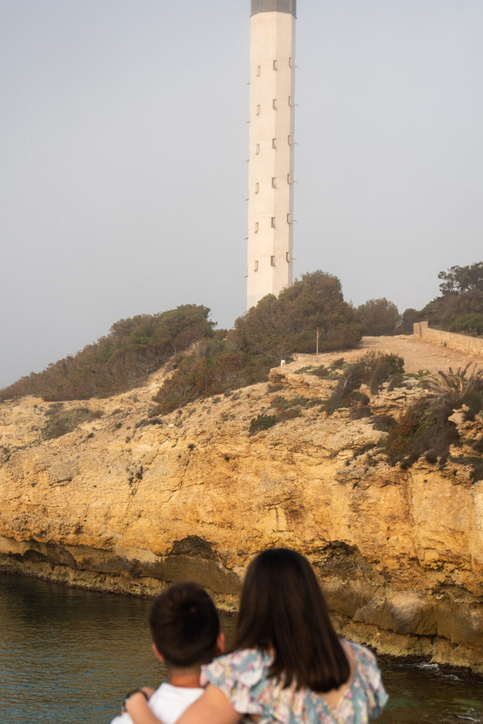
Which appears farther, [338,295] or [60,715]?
[338,295]

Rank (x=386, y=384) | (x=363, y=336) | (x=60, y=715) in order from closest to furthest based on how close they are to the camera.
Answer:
1. (x=60, y=715)
2. (x=386, y=384)
3. (x=363, y=336)

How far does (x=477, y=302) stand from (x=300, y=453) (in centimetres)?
2450

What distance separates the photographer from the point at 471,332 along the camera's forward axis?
39.8m

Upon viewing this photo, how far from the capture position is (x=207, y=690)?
3.02 m

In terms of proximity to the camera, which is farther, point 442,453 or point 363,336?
point 363,336

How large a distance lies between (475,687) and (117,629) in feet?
35.9

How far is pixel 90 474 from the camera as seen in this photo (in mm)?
33868

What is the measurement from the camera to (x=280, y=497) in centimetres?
2767

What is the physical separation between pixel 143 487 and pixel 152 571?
11.2 ft

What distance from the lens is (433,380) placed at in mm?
26938

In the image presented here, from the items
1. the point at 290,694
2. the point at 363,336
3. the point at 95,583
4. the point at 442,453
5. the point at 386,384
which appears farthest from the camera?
the point at 363,336

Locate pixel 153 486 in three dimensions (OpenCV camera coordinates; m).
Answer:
(-3.28, 4.65, 31.56)

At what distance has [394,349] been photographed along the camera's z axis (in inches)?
1418

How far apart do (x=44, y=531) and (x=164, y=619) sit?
33.0m

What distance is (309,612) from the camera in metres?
3.21

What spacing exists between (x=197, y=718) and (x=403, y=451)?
2229 centimetres

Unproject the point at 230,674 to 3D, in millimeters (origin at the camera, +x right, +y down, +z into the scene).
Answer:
(-40, 1163, 3094)

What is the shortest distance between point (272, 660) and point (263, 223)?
45.3 metres

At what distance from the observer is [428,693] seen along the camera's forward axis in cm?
1930

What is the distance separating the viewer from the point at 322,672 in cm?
319

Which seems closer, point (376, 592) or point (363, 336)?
point (376, 592)

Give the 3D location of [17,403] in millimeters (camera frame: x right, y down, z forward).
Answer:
(-11255, 2117, 42783)
